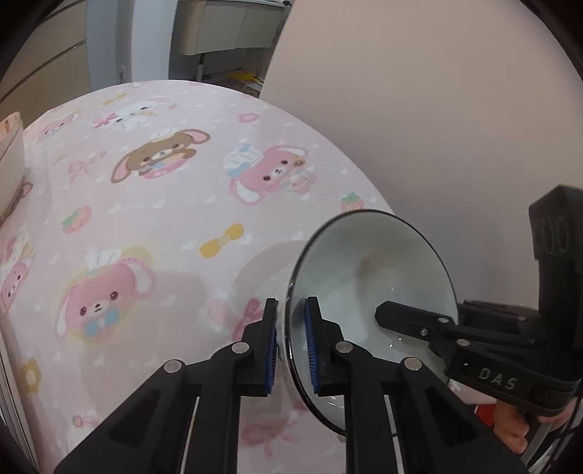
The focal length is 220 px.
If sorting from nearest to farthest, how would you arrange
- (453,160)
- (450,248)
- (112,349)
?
(112,349) → (453,160) → (450,248)

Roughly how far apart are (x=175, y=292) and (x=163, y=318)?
1.8 centimetres

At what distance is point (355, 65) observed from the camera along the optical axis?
24.9 centimetres

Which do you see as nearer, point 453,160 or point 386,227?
point 386,227

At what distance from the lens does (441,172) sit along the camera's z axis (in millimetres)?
271

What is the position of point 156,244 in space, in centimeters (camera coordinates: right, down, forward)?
(-8.9, -0.1, 13.0)

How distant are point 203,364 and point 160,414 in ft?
0.096

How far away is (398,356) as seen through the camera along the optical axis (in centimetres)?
13.2

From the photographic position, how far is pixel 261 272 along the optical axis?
14.6cm

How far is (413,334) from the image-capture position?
11.4 centimetres

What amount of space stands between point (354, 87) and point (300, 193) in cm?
23.9

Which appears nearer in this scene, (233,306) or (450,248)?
(233,306)

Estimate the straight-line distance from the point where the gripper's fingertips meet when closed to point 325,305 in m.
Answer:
0.022

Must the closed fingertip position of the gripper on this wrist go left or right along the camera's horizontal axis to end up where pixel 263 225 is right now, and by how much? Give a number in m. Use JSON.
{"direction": "left", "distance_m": 0.020}

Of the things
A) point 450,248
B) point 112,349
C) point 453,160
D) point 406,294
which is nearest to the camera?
point 112,349

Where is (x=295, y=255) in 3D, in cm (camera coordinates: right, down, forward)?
(0.3, 0.7, 16.0)

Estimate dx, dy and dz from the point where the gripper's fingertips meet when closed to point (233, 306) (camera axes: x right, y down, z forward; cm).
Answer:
(-3.5, 0.2, 0.1)

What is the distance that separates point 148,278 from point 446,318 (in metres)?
0.182

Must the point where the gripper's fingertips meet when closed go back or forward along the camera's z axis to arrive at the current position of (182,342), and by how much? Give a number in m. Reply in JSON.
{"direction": "back", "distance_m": 0.020}

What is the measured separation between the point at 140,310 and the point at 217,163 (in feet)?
0.424

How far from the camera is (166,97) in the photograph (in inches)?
7.74

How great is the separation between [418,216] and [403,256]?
0.874ft

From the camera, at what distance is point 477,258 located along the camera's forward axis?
29.3 cm

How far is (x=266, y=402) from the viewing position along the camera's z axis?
11.0cm

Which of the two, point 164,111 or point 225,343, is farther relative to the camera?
point 164,111

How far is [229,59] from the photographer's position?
145.3 centimetres

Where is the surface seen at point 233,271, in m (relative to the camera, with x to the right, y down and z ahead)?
(-0.037, 0.017, 0.140)
